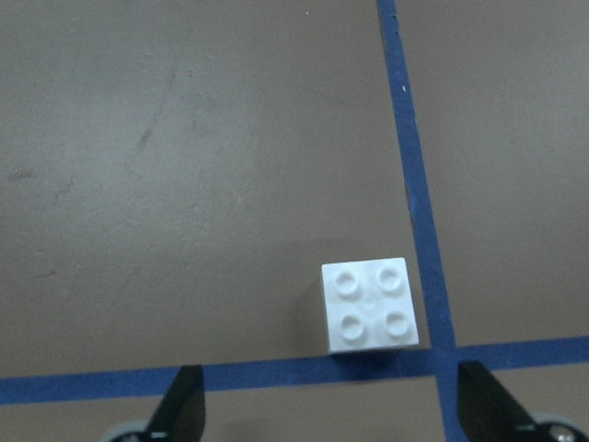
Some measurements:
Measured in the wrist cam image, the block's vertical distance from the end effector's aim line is 0.03 meters up.
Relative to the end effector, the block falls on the right.
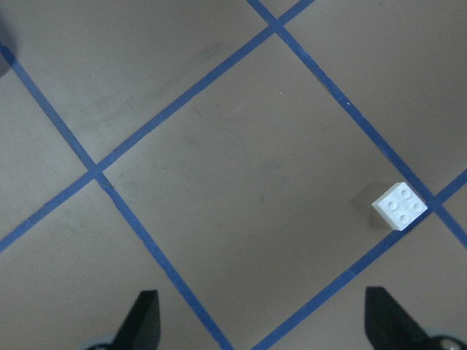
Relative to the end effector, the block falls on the right.
